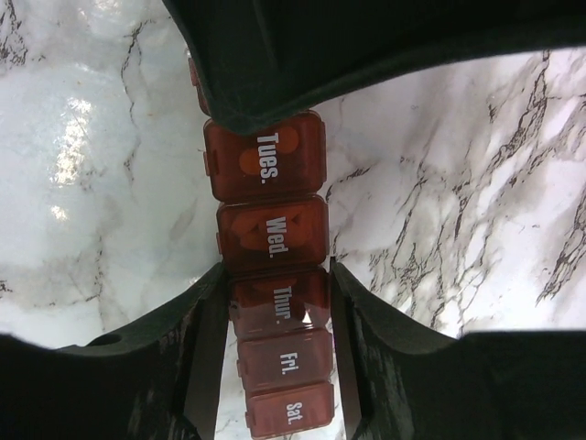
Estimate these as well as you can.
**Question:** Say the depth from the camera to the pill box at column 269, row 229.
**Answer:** 12.8 cm

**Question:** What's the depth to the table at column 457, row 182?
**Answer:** 16.3 cm

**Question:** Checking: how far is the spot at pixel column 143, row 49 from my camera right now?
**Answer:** 12.1 cm

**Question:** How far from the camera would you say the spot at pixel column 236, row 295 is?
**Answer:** 13.5 cm

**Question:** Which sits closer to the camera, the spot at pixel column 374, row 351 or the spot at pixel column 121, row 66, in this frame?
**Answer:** the spot at pixel column 374, row 351

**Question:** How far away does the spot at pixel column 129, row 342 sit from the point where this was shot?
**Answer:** 7.1 cm

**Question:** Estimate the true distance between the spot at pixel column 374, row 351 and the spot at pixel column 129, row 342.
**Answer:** 4.8 cm

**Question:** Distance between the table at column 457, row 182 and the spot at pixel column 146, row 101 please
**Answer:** 13.4 cm

